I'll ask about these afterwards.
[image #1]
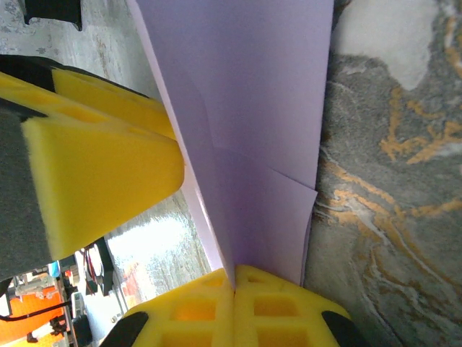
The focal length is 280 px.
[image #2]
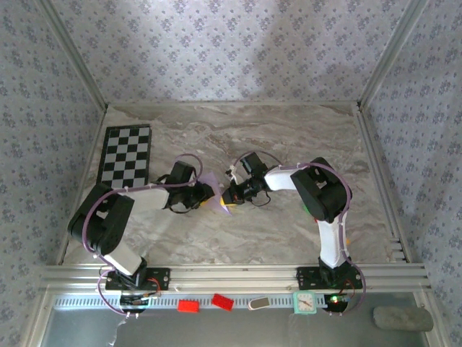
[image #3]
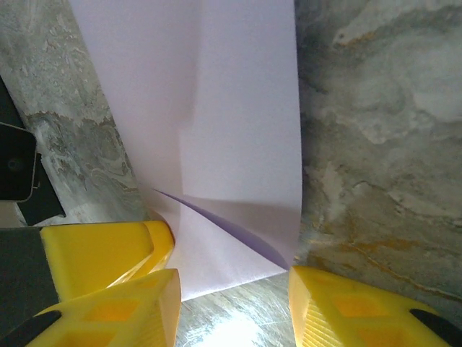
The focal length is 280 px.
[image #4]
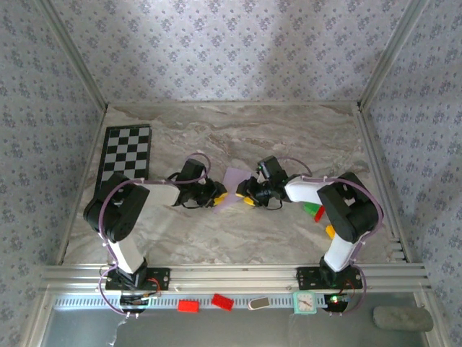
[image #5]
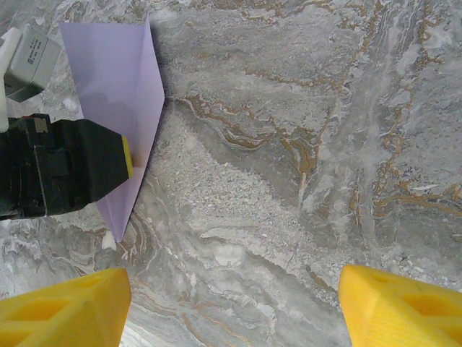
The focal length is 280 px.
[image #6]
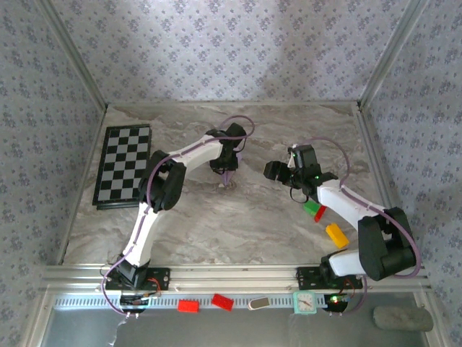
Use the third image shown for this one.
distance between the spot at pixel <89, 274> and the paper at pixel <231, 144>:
2.9in
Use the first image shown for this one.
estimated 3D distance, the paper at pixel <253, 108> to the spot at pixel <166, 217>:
3.9in
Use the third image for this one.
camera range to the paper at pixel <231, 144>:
3.5in
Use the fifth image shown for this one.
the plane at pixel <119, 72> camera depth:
11.2in
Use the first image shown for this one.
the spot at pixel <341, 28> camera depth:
2.3in
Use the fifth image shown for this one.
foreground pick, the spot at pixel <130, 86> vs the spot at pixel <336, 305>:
The spot at pixel <336, 305>
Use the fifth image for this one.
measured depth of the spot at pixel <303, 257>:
6.7in
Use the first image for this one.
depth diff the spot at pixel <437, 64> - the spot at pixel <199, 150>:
-1.8in
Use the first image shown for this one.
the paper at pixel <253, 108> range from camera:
3.1in
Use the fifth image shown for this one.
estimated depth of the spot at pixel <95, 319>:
2.9in
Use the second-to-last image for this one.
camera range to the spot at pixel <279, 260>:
7.0in
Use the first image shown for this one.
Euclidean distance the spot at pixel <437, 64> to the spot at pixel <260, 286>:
2.4in
